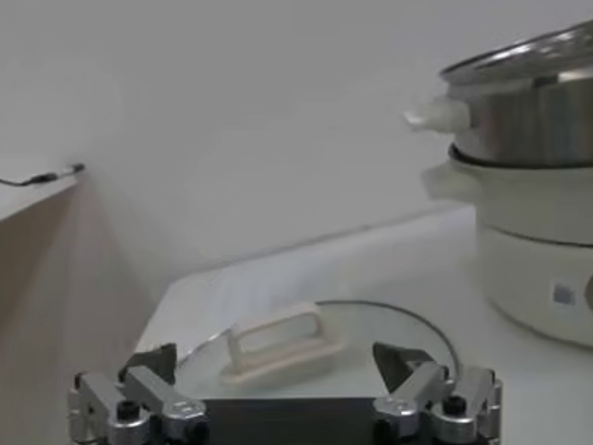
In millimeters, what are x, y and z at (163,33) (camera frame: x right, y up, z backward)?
(-191, 270, -696)

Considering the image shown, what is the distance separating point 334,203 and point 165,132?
0.918 ft

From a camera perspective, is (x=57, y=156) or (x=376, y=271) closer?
(x=376, y=271)

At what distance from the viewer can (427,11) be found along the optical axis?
0.69 m

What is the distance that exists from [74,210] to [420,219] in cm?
54.4

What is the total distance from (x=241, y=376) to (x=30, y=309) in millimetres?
564

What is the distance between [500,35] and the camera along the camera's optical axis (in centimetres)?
70.6

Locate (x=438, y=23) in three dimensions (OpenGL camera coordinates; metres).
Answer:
(0.191, 0.272, -0.700)

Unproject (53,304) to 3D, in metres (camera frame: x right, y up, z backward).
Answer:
(-0.420, -0.141, -0.805)

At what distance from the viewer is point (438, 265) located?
59.8 centimetres

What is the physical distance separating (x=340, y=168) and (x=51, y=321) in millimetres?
555

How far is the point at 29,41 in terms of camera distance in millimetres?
694

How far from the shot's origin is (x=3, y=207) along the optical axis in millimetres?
561

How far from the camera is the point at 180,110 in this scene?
0.73m

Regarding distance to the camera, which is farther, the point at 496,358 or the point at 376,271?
the point at 376,271

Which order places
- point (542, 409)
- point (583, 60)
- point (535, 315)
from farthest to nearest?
point (535, 315)
point (542, 409)
point (583, 60)

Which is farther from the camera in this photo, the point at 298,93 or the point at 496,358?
the point at 298,93

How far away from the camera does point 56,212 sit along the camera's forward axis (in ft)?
2.50

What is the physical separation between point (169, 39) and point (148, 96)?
0.284ft

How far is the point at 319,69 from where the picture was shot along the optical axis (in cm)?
71.4

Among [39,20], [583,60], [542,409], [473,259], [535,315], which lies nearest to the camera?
[583,60]

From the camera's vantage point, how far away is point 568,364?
0.38m

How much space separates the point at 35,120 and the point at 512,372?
0.71 metres
